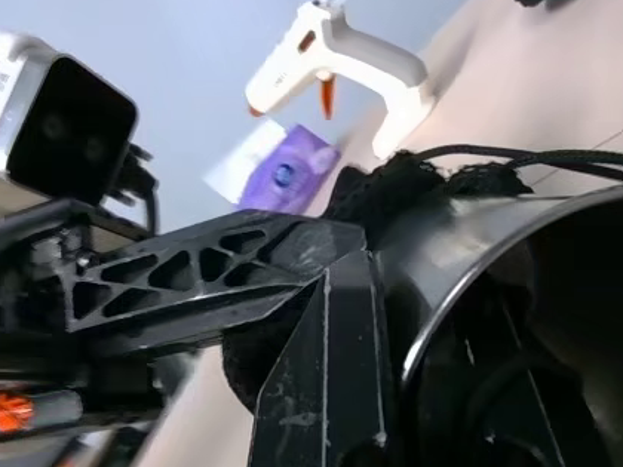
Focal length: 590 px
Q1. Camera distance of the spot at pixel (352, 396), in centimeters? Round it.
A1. about 6 cm

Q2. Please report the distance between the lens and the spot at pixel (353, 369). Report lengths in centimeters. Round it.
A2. about 6 cm

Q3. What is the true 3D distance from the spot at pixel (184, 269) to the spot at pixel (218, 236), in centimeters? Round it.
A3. about 1 cm

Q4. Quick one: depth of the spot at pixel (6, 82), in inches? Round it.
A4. about 7 in

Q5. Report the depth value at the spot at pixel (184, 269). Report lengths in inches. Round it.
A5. about 5 in

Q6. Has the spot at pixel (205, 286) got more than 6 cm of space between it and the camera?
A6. yes

